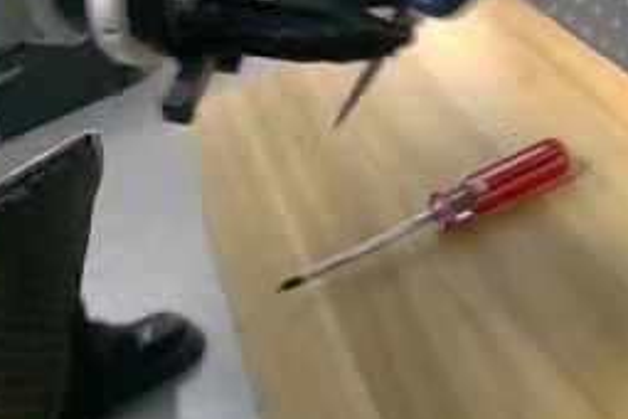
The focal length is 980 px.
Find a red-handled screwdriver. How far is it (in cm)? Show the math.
Pixel: (538, 168)
Endpoints: (279, 291), (568, 153)
Span in the image = √((568 − 279)² + (291 − 153)²) = 320 px
True span ≈ 17.9 cm
Distance = focal length × true span ÷ span in the image = 980 × 17.9 ÷ 320 = 54.8 cm
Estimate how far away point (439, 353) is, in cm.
45.7
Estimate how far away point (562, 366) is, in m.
0.428
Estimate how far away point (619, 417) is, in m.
0.395
